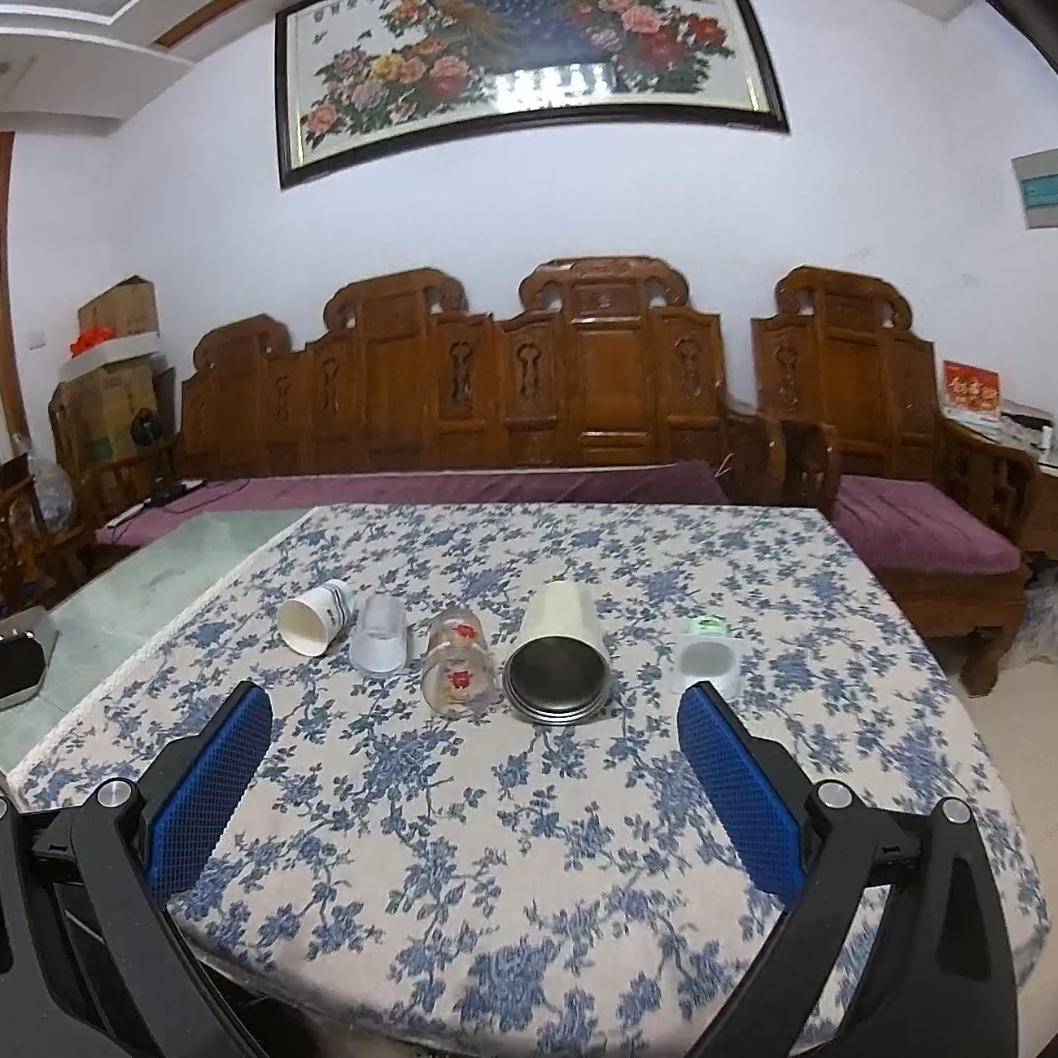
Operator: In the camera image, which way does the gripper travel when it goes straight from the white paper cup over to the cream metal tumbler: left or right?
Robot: right
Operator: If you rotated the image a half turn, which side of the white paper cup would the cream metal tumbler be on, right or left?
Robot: left
